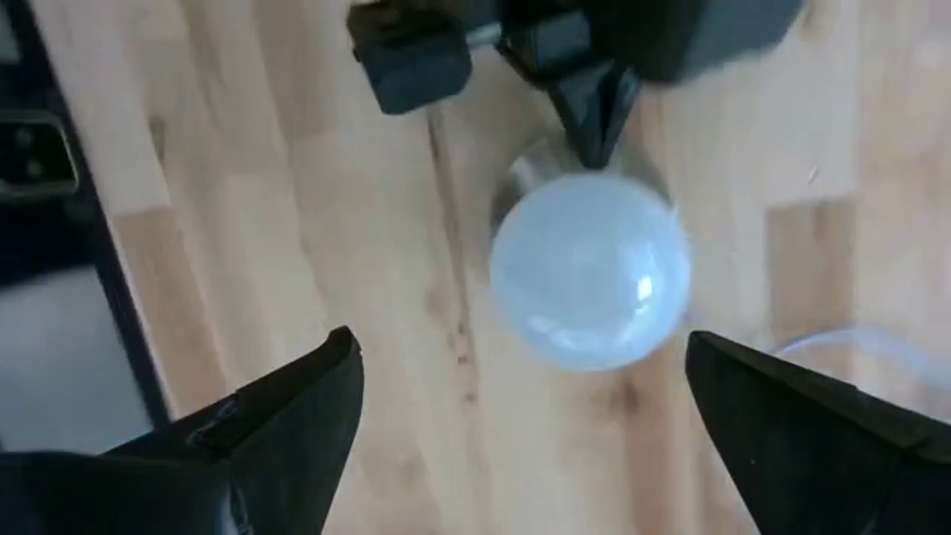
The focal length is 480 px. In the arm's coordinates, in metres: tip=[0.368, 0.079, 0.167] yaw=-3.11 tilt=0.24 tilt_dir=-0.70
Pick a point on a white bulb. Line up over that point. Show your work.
White bulb: pixel (589, 245)
Where the gripper would land: (543, 292)
Gap right in the picture ~ 0.016 m
Gap up in the picture ~ 0.017 m
Picture right, in the arm's axes = (cos(yaw), sin(yaw)) = (cos(-3.11), sin(-3.11)) = (-1.000, -0.032)
Picture up, in the arm's axes = (-sin(yaw), cos(yaw)) = (0.032, -1.000)
Move = gap right * picture right + gap up * picture up = 0.016 * (-1.000, -0.032) + 0.017 * (0.032, -1.000) = (-0.015, -0.018) m
New position = tip + move = (0.368, 0.079) + (-0.015, -0.018) = (0.353, 0.061) m
Length of the move = sqrt((-0.015)**2 + (-0.018)**2) = 0.023 m
Lined up to begin with (within 0.02 m)? 0.023 >= 0.02, so no
